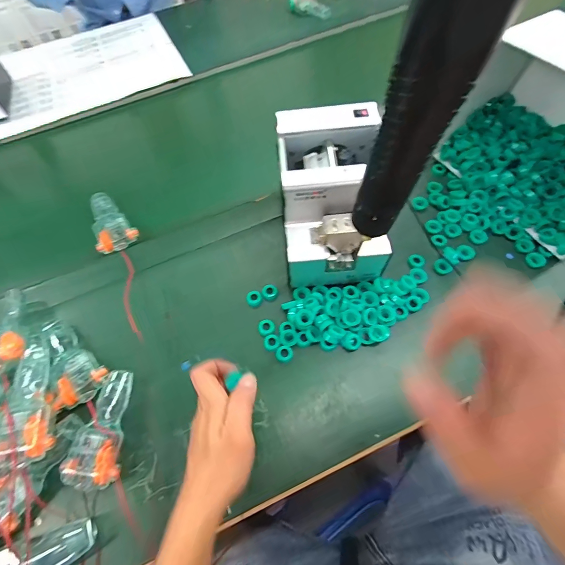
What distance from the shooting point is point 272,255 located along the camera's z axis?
0.481m

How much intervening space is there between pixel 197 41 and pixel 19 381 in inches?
42.71

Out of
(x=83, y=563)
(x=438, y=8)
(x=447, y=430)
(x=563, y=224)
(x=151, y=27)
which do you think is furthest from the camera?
(x=151, y=27)

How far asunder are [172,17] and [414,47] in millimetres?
1121

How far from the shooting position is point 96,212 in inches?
21.45

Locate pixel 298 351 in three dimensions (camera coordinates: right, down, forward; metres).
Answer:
(0.020, 0.089, 0.422)

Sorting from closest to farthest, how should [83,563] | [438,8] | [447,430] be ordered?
1. [438,8]
2. [447,430]
3. [83,563]

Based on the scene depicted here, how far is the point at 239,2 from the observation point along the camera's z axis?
100.0 cm

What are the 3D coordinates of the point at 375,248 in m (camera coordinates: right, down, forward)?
(0.110, -0.039, 0.398)

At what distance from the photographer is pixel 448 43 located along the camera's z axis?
14.4 centimetres

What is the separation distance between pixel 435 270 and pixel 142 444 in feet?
1.440

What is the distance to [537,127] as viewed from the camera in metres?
0.500

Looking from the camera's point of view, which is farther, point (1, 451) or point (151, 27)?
point (151, 27)

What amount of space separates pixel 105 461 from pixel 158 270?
254mm

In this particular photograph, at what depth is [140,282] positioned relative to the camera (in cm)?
47.6

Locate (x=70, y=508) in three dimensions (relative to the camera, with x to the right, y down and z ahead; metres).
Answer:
(-0.232, 0.247, 0.348)

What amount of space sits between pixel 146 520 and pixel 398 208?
1.302 ft

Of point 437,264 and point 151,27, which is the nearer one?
point 437,264

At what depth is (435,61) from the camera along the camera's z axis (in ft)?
0.496

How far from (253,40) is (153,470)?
1192 mm

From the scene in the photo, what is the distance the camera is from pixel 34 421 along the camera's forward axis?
0.341 m

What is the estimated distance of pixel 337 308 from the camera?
0.434m

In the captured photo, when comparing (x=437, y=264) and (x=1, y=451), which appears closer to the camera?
(x=1, y=451)
